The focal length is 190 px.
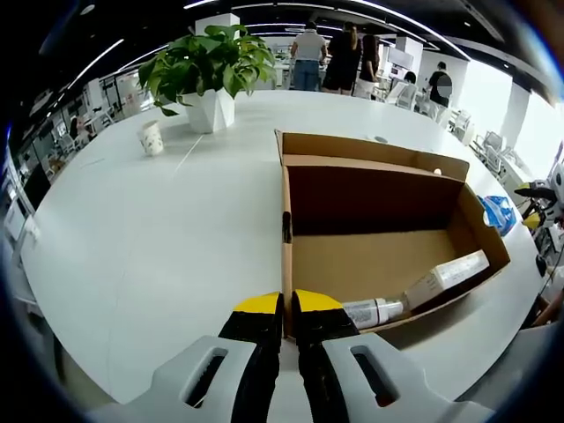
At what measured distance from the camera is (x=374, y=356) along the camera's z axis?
45 millimetres

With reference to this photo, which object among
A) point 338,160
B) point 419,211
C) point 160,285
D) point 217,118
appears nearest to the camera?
point 160,285

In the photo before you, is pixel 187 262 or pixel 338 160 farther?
pixel 338 160

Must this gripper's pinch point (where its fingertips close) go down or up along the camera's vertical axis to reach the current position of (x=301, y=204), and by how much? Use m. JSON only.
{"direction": "up", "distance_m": 0.056}

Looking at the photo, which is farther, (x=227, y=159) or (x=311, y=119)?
(x=311, y=119)

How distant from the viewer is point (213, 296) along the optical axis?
7.14 inches

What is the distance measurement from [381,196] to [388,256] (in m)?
0.077

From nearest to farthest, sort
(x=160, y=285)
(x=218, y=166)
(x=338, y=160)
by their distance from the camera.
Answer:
(x=160, y=285), (x=338, y=160), (x=218, y=166)

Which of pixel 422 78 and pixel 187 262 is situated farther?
pixel 422 78

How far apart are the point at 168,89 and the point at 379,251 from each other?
55.6 centimetres

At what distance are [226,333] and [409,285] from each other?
216mm

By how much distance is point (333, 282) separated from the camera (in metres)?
0.189

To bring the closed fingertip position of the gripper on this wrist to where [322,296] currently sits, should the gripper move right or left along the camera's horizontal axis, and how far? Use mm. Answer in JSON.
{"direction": "right", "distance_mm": 22}

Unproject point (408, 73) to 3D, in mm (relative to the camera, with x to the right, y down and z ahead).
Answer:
(2263, -2560, 2220)

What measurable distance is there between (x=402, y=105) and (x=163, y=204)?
352.5cm

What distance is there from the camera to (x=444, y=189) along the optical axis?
0.199m

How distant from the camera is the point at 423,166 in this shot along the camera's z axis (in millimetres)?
308

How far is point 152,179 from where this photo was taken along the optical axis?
330 millimetres

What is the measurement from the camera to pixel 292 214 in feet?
0.746

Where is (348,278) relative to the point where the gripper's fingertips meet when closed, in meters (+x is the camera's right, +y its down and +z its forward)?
(0.070, 0.028, 0.067)

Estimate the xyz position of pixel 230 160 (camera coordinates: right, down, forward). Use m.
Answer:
(-0.120, -0.101, 0.363)

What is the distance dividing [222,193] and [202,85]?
0.897 ft

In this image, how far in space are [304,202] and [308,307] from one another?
0.142 m

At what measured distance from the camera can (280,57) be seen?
3.437 m

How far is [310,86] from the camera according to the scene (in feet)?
7.630

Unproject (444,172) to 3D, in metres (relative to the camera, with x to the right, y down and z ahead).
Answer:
(0.293, -0.070, 0.251)

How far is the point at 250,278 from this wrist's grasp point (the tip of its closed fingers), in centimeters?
9.0
